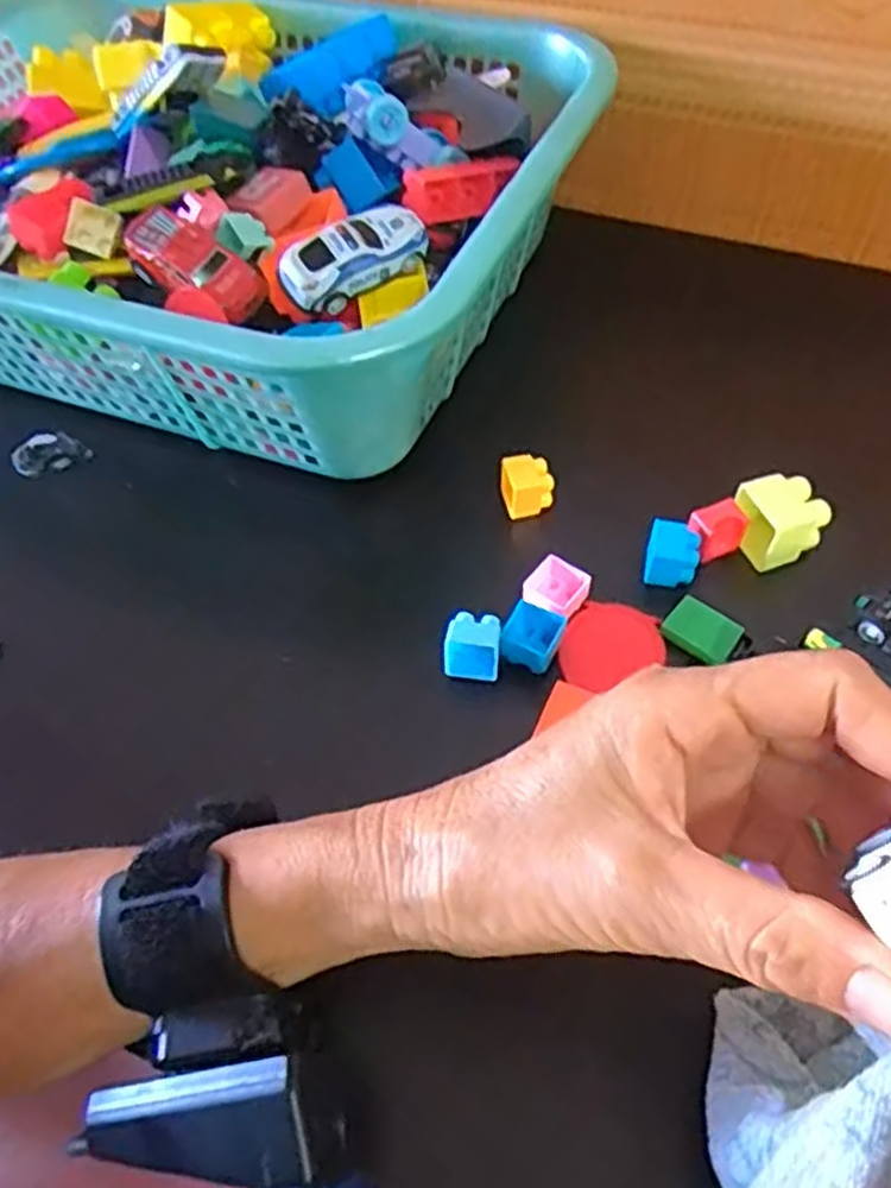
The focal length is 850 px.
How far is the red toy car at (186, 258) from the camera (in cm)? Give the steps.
Opposite edges: (132, 219), (253, 316)
Physical size: about 6.6 cm
Apparent size = sqrt((253 - 132)^2 + (316 - 219)^2) = 155 px
Distance from the camera = focal length * physical size / apparent size = 850 * 6.6 / 155 = 36.2 cm
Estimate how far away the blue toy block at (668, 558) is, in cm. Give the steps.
Opposite edges: (671, 520), (671, 589)
Physical size: about 2.8 cm
Apparent size = 589 - 520 = 69 px
Distance from the camera = focal length * physical size / apparent size = 850 * 2.8 / 69 = 34.5 cm
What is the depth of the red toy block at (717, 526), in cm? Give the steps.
Opposite edges: (691, 531), (743, 512)
Physical size: about 2.4 cm
Apparent size = sqrt((743 - 691)^2 + (531 - 512)^2) = 55 px
Distance from the camera = focal length * physical size / apparent size = 850 * 2.4 / 55 = 37.1 cm
